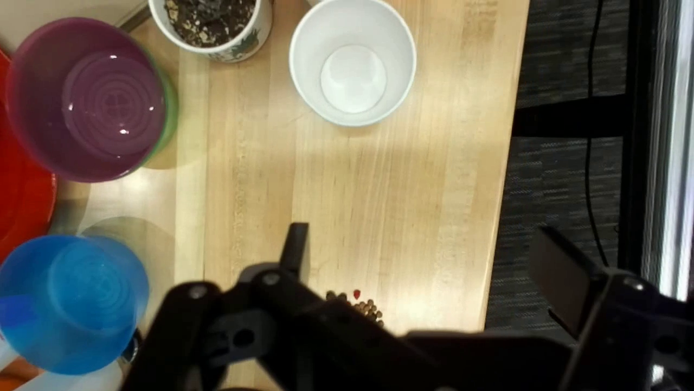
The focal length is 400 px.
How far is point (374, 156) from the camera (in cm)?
34.2
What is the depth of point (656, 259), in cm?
35.3
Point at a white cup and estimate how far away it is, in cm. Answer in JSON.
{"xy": [353, 52], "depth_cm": 32.4}
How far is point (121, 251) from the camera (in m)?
0.35
